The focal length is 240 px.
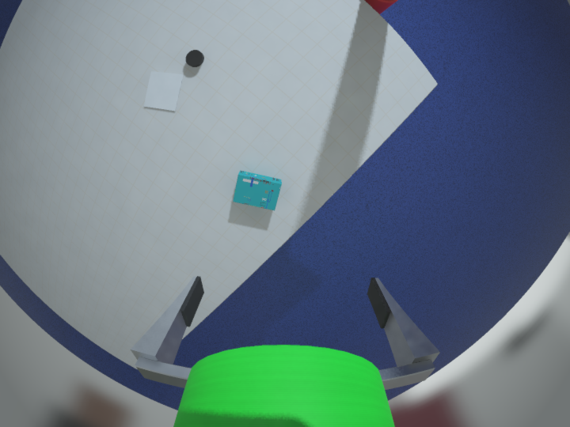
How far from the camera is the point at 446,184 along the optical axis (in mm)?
1438

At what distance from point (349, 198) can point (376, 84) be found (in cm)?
110.3

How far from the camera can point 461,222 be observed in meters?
1.58

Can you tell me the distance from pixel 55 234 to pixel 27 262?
0.33 m

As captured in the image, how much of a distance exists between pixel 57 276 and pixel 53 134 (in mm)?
488

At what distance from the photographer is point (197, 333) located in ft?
6.25

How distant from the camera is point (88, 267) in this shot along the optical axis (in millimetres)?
512

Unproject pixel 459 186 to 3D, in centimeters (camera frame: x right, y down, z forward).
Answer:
(131.4, -20.6, 144.8)

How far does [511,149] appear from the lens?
1333mm

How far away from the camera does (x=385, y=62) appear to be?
360mm

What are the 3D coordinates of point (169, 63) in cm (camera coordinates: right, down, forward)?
(-21.2, -27.6, 34.2)

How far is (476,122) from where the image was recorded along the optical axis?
1.25 meters

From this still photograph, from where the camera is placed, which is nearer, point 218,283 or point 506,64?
point 218,283

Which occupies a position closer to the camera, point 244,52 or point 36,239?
point 244,52

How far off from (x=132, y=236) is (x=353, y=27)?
0.64 metres

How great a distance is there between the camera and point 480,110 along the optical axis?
3.976 feet

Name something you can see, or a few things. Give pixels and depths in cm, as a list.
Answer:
- box [257, 190]: 42.2 cm
- cap [195, 58]: 33.3 cm
